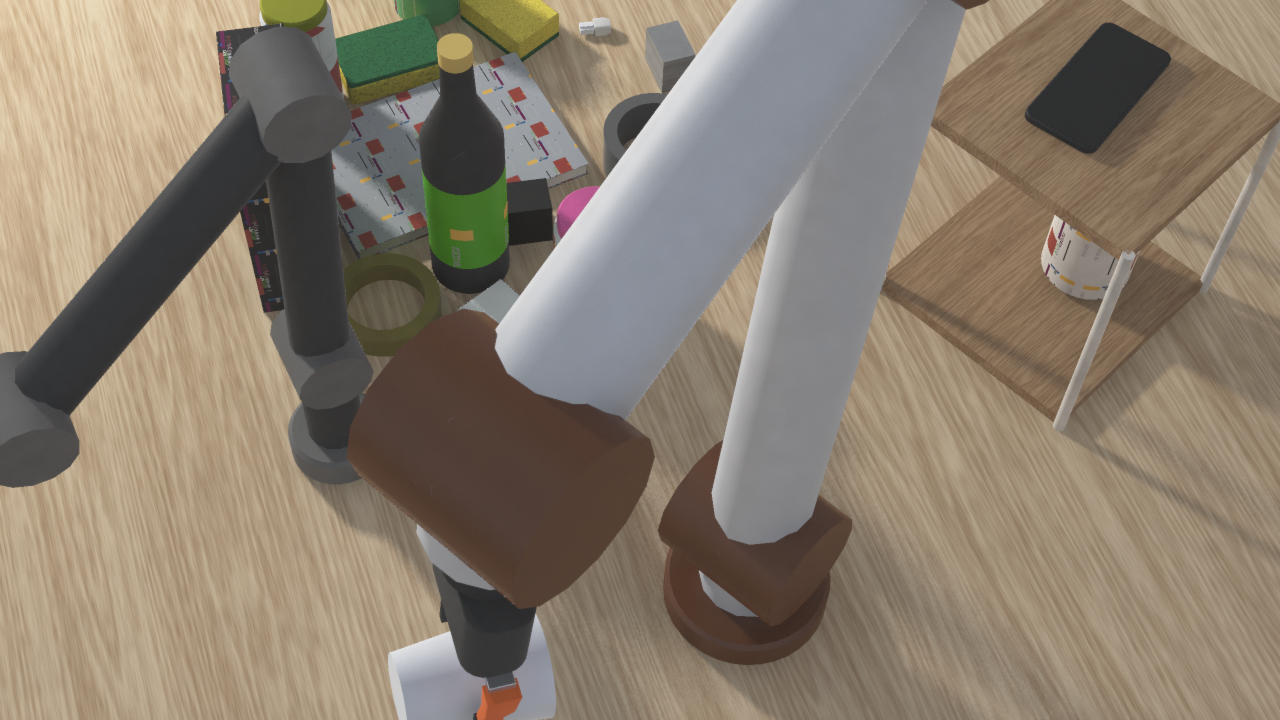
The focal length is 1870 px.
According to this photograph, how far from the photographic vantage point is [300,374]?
60.47 inches

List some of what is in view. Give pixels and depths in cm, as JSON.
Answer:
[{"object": "phone", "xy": [1097, 87], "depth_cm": 160.4}, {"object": "block", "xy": [668, 53], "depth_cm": 191.7}]

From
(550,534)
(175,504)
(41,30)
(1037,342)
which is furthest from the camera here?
(41,30)

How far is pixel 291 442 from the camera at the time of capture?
5.442 ft

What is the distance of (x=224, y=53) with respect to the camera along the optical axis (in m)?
1.675

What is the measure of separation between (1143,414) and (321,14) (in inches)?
34.13

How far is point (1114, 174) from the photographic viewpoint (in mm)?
1561

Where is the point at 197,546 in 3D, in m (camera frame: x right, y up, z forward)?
(-0.388, -0.163, 1.634)

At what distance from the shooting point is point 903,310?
180.0 cm

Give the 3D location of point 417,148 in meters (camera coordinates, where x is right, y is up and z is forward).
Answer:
(-0.224, 0.213, 1.875)

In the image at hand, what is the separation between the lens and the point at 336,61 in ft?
6.102

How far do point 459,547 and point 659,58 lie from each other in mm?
1068

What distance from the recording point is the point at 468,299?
1792 millimetres

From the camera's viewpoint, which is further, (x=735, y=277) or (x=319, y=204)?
(x=735, y=277)

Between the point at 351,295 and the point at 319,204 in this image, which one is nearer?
the point at 319,204

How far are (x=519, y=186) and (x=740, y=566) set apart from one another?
504 mm

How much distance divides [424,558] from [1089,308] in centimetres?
67.8

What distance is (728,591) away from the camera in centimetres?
151.9
